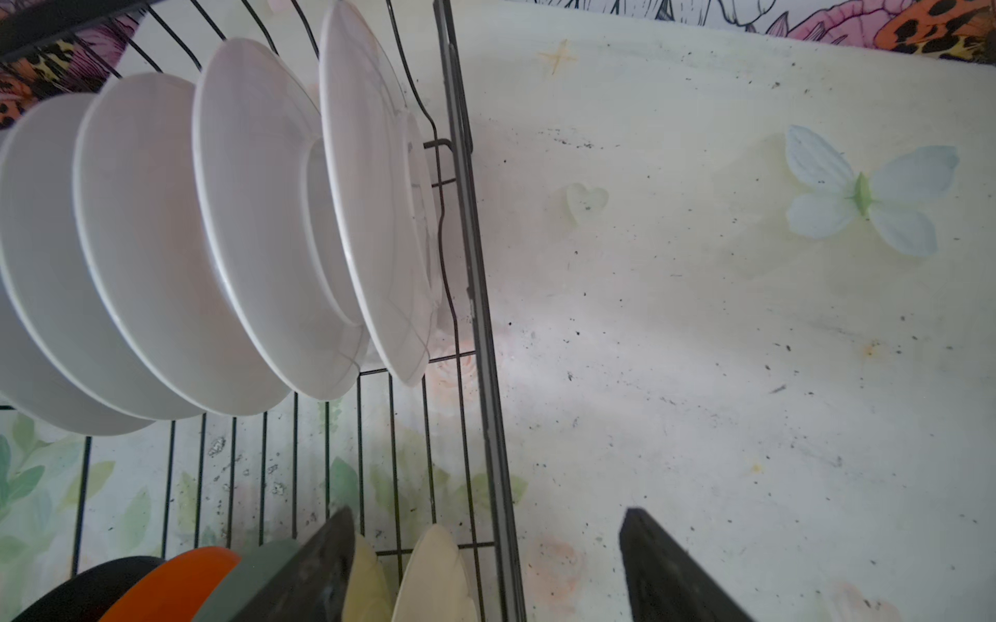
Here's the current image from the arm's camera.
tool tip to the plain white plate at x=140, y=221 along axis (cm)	8
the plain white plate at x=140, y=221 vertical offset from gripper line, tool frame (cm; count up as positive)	6
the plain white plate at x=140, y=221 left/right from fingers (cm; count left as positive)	14
